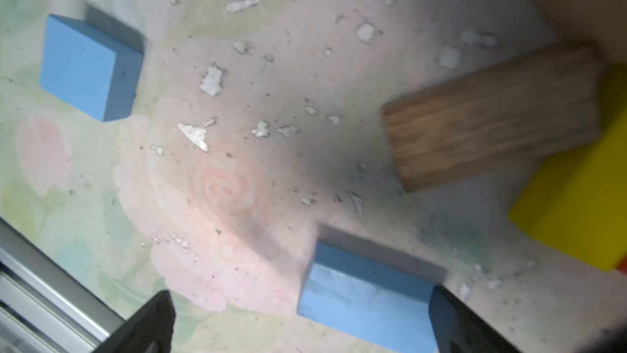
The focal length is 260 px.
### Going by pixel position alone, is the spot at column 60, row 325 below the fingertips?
Yes.

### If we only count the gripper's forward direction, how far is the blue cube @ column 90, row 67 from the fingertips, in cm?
3.9 cm.

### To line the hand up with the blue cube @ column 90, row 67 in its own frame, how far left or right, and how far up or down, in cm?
Left by 8.0 cm, up by 7.0 cm.

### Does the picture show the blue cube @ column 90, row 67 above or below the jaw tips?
Above.

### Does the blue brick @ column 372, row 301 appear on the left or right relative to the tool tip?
Right.

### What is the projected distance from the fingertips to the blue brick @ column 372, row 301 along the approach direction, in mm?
8 mm.

